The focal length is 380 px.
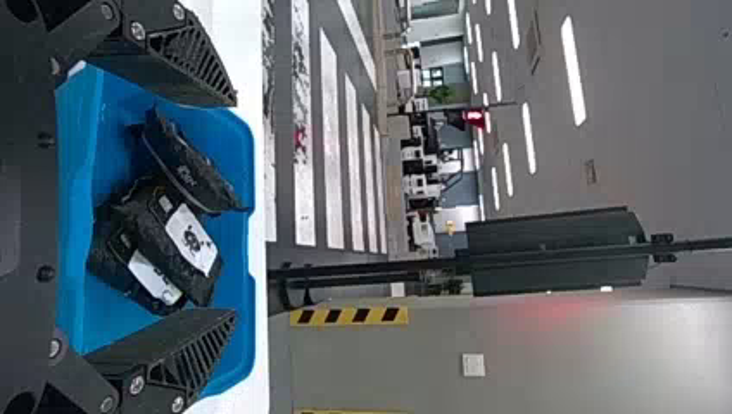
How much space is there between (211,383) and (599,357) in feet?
7.67

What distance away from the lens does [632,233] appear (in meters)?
1.56

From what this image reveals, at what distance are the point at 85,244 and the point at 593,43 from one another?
4.62 metres

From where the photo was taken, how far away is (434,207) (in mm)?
10030

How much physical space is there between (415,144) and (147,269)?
9433mm

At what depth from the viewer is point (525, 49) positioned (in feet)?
19.23

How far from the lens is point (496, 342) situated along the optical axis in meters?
2.22

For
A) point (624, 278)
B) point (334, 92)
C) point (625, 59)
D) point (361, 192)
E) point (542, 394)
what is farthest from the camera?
point (361, 192)

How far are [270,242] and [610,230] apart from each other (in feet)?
5.97

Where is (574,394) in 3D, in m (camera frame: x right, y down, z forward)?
(1.142, 1.070, 2.099)

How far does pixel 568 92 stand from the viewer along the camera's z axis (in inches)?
179.94

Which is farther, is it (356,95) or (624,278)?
(356,95)

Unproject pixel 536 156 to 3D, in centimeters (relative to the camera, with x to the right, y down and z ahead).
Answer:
(272.8, -81.8, 621.0)

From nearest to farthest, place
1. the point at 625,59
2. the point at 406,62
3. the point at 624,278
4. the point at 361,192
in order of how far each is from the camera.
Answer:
the point at 624,278
the point at 625,59
the point at 361,192
the point at 406,62

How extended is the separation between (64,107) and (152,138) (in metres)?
0.08

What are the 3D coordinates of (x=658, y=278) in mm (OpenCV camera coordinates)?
(2255, 578, 2920)

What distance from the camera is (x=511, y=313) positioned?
2.23 meters

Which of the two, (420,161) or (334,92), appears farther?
(420,161)

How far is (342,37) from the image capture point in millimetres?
4752

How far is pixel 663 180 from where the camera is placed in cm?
282.1

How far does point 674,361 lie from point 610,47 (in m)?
2.80

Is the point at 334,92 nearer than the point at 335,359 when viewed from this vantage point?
No

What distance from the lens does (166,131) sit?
0.37 metres
